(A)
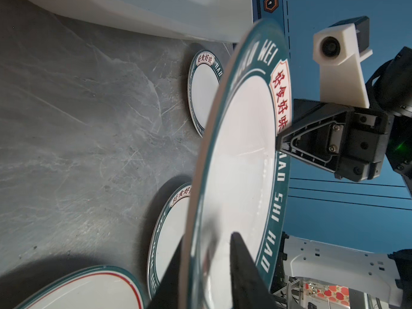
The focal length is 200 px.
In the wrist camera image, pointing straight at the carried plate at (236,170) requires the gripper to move up.
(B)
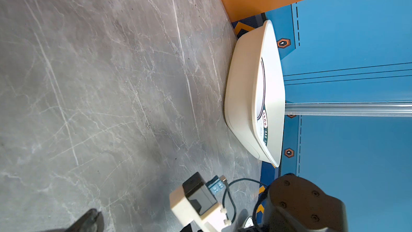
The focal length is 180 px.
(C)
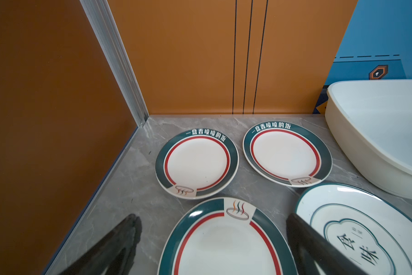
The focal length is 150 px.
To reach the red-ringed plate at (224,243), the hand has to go right.
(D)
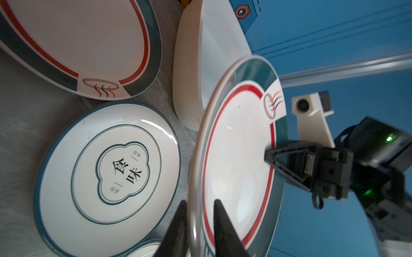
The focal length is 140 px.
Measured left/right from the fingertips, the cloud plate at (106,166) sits thirteen centimetres to the left.
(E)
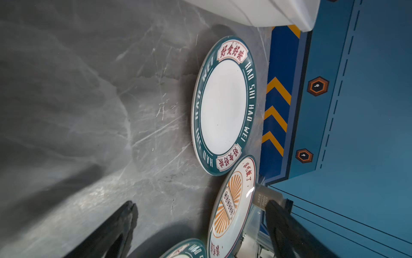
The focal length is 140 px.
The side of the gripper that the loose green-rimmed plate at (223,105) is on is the right.
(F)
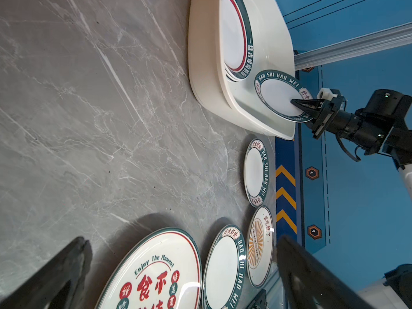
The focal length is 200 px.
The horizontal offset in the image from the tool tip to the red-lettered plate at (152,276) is four centimetres to the left.
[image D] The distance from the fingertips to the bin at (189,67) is twenty-two centimetres.
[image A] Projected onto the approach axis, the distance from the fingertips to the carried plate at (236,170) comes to four centimetres.
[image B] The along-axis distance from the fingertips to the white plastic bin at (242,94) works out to thirty-three centimetres.
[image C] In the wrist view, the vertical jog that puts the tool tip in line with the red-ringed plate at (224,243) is nineteen centimetres down.
